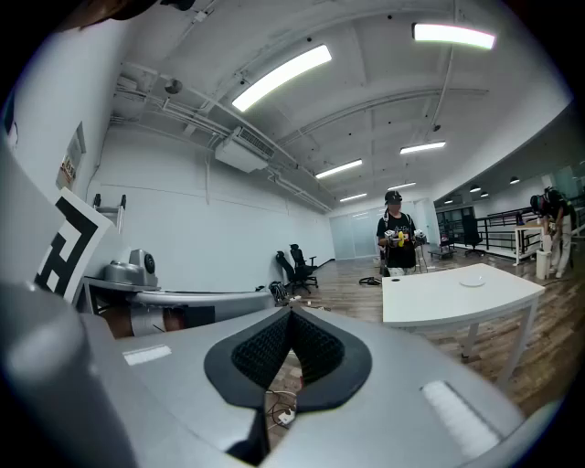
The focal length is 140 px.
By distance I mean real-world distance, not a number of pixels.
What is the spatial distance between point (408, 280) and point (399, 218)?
81.7 cm

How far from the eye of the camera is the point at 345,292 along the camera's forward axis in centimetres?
257.9

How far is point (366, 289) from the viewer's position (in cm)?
247.2

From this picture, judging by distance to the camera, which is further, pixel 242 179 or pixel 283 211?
pixel 283 211

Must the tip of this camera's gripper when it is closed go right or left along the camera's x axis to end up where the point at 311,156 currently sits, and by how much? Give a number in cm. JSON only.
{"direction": "right", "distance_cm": 49.4}

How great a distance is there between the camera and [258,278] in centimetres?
257.6

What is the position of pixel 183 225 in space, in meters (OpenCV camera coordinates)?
(-1.474, -0.149, 1.572)

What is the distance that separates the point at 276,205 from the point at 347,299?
259.4 centimetres

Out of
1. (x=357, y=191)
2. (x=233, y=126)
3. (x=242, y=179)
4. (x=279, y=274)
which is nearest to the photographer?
(x=233, y=126)

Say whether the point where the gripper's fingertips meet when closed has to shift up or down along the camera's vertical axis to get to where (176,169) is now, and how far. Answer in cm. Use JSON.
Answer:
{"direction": "up", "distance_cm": 100.7}

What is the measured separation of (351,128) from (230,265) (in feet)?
12.049

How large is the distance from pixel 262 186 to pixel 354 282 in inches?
121.73

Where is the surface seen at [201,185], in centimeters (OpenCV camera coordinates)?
(-140.6, -79.1, 183.3)

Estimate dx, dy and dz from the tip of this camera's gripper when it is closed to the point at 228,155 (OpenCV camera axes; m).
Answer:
(-1.033, -1.348, 1.812)

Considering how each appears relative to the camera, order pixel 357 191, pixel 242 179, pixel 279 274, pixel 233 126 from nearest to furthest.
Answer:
pixel 233 126 → pixel 242 179 → pixel 279 274 → pixel 357 191

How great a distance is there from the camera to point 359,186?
526.4 cm

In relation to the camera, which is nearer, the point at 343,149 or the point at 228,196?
the point at 228,196

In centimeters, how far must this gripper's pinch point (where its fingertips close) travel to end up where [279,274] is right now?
313.3

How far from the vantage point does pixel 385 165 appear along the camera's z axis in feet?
13.043

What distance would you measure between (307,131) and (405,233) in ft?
7.815

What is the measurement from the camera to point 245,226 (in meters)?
2.502

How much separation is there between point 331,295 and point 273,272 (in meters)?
1.300

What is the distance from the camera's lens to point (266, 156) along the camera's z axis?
2.212m

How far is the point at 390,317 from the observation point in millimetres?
433

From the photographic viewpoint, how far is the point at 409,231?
1.200 metres

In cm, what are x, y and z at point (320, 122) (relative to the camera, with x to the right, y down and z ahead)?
(50.1, -206.3, 207.2)
